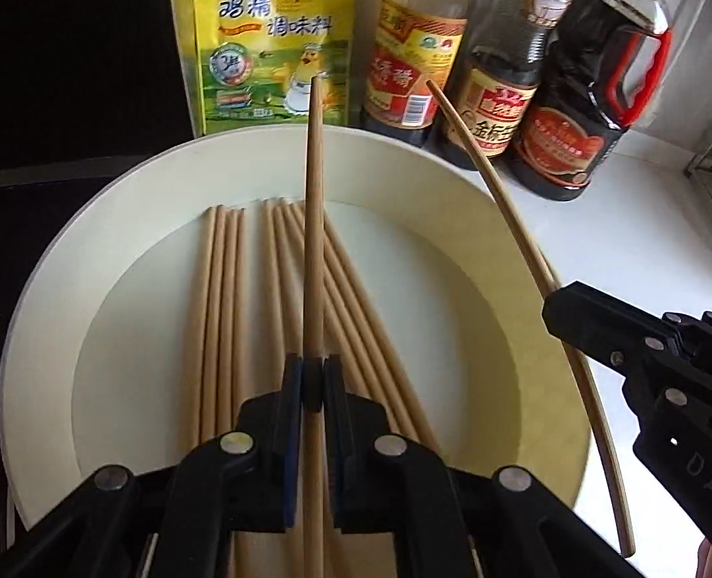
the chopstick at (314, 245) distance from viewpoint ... 5.6 in
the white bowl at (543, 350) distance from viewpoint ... 8.4 in
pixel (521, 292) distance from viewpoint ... 8.9 in
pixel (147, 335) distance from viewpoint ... 8.1 in
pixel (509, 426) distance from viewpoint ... 8.6 in
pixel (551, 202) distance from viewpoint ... 13.7 in
